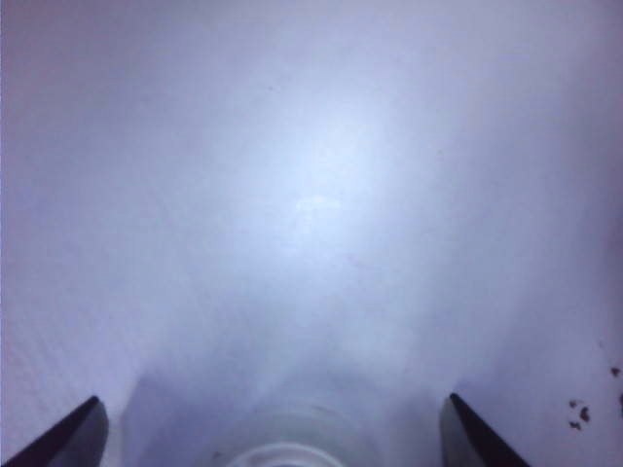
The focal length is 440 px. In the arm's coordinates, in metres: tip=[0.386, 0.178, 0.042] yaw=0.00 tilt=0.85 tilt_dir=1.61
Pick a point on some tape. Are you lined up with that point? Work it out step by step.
Tape: pixel (283, 450)
Going straight down, the gripper lands at: (282, 400)
Error right in the image: about 0.001 m
Error up in the image: about -0.011 m
Image right, in the arm's axes = (cos(yaw), sin(yaw)) = (cos(0.00), sin(0.00)) = (1.000, 0.000)
Image up, in the arm's axes = (-sin(yaw), cos(yaw)) = (0.000, 1.000)
Move = error right * image right + error up * image up = 0.001 * (1.000, 0.000) + (-0.011) * (0.000, 1.000) = (0.001, -0.011) m
New position = tip + move = (0.386, 0.178) + (0.001, -0.011) = (0.387, 0.167) m
Distance to move = sqrt(0.001^2 + (-0.011)^2) = 0.011 m
Lined up (within 0.02 m)? 0.011 < 0.02, so yes
